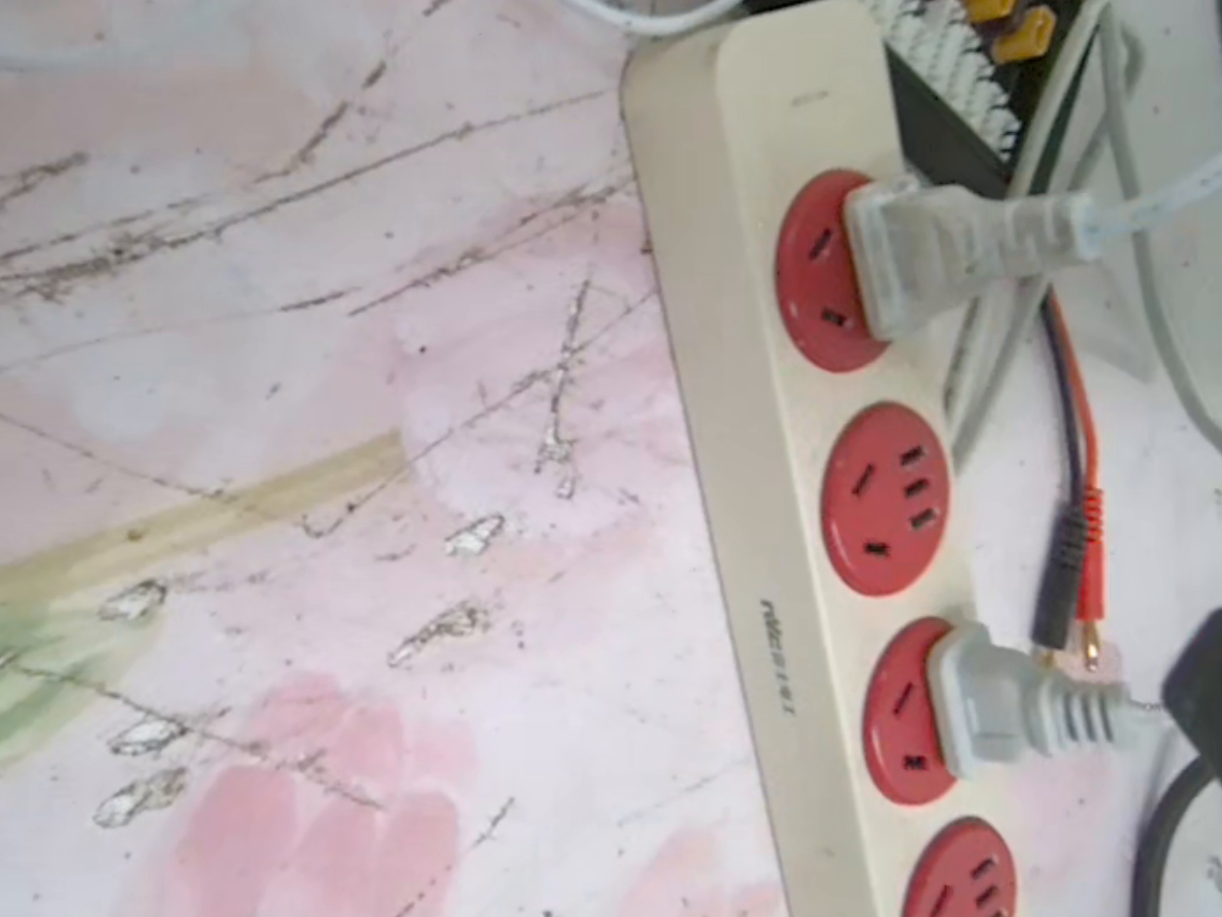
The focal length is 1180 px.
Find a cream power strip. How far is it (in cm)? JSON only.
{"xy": [759, 106], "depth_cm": 22.1}
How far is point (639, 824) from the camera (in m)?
0.25
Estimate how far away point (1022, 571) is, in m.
0.32
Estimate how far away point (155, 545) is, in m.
0.19
